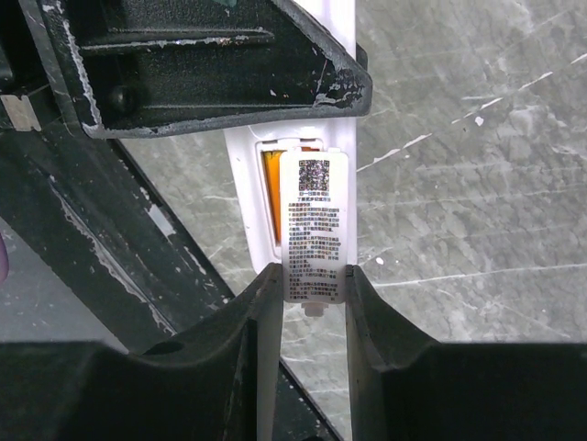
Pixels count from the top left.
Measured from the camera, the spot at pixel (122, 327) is 39.4 centimeters away.
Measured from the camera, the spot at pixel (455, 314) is 37.2 centimeters away.
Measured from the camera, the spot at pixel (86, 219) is 35.1 centimeters away.
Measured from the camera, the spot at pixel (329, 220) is 14.6 centimeters away.
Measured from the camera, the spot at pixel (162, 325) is 39.1 centimeters away.
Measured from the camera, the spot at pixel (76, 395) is 3.4 centimeters away.
